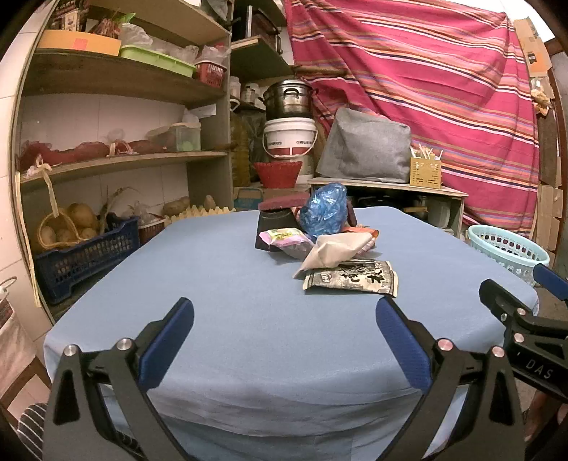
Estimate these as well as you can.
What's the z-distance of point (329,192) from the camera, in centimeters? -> Somewhere near 38.0 cm.
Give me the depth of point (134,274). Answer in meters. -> Maybe 0.312 m.
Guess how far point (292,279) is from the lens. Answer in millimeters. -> Somewhere near 297 mm.
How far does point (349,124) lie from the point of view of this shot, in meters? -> The camera is 0.985 m from point (349,124).
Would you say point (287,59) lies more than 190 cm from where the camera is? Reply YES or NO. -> NO
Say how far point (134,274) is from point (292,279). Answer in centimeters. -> Somewhere around 26.8 cm.
